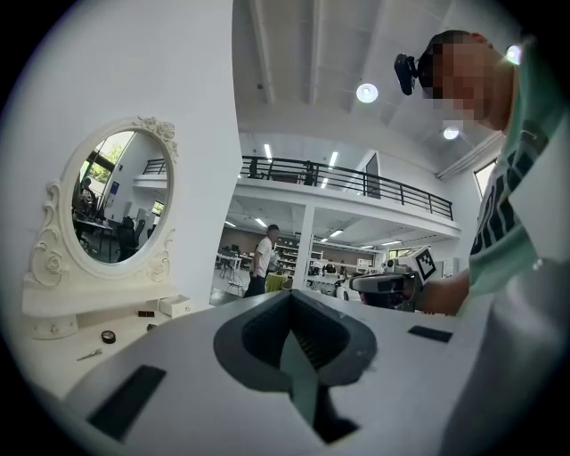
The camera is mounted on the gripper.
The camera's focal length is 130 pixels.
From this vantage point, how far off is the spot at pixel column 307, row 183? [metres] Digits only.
3.369

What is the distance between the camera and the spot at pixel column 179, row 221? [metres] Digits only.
0.651

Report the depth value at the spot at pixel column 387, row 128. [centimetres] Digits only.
329.0

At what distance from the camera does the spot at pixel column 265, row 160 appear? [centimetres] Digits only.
360.8

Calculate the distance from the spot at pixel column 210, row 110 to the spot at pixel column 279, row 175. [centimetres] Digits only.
284.1

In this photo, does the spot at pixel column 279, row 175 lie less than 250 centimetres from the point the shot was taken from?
no

